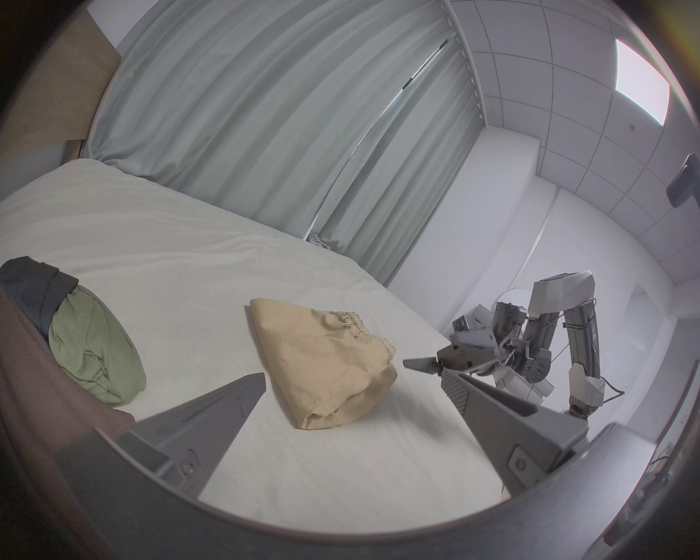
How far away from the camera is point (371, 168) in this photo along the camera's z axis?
4.201 ft

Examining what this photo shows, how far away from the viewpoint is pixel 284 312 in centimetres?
35.4

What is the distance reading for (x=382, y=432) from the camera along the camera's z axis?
10.08 inches

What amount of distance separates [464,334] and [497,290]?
2482 mm

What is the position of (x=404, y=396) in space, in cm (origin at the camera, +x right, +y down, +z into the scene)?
(12.1, 25.8, 37.2)

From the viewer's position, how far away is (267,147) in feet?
2.76

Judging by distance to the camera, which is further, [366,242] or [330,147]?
[366,242]

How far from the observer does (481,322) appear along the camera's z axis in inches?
75.88

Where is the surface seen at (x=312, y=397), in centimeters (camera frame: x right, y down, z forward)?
(-4.9, 15.1, 21.8)

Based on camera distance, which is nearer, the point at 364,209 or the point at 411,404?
the point at 411,404

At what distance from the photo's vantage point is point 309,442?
189mm

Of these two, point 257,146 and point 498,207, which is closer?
point 257,146

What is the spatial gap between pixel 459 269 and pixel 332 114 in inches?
78.57

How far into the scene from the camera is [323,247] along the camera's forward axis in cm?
146.9

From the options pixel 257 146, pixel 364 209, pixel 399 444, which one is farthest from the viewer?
pixel 364 209

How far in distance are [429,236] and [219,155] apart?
216.0 cm

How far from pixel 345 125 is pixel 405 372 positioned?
4.427 feet

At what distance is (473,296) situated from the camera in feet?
6.84

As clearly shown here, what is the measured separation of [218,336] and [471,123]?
9.628 ft

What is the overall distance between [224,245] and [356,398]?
0.55 meters

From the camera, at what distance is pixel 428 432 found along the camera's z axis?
11.57 inches

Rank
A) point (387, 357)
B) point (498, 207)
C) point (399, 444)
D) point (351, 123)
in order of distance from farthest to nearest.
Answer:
point (498, 207) > point (351, 123) > point (387, 357) > point (399, 444)

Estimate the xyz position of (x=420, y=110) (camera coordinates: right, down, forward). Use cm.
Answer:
(57.0, -137.5, 115.4)
